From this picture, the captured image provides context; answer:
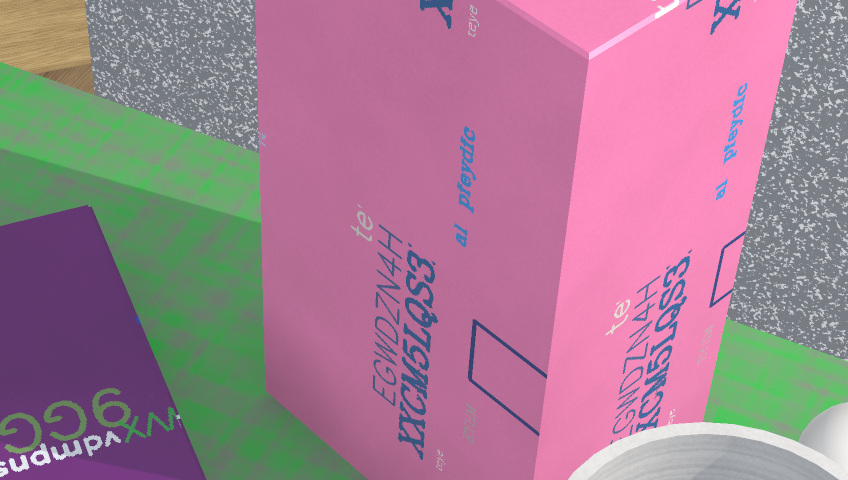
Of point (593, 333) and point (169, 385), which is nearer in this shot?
point (593, 333)

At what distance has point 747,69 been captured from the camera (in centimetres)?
37.8

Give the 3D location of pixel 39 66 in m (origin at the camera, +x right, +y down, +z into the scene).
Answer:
(-0.412, -0.186, 2.009)

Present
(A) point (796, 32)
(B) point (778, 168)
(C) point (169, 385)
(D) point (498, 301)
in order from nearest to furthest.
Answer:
(D) point (498, 301), (C) point (169, 385), (A) point (796, 32), (B) point (778, 168)

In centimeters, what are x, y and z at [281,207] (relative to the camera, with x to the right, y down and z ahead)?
(-3.3, -0.8, 43.9)

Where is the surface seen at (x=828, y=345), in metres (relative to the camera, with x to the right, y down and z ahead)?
(0.144, 0.038, 0.669)

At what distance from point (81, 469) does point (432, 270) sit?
4.09 inches

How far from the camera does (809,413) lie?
496 millimetres

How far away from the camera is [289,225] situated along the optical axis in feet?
1.444

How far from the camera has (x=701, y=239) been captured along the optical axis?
0.407m

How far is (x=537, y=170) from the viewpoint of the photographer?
357 mm

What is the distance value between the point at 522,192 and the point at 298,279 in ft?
0.329

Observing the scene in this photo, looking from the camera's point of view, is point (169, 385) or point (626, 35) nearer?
point (626, 35)

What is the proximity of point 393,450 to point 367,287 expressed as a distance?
5.0cm

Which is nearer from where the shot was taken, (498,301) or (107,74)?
(498,301)

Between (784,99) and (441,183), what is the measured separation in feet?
0.833

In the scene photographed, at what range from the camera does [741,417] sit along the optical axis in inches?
19.45

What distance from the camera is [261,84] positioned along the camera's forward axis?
0.419 m

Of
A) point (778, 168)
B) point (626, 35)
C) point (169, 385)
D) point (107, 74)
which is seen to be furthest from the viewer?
point (107, 74)

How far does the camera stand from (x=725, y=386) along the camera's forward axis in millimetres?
502

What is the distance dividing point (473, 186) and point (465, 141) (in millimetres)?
10

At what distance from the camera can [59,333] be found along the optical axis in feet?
1.554

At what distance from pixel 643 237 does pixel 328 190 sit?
7.5 cm
